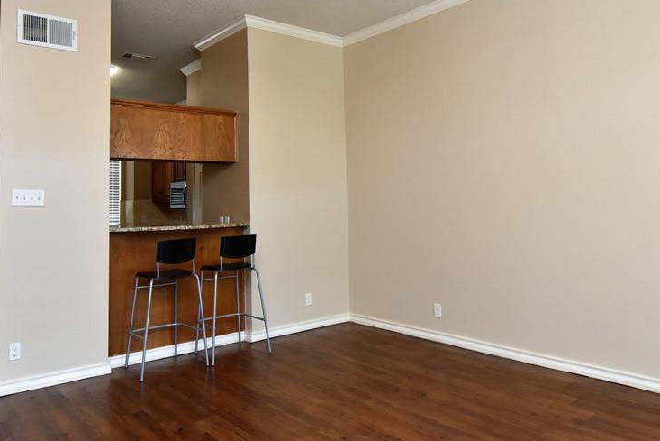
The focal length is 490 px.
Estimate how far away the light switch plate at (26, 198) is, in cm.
353.8
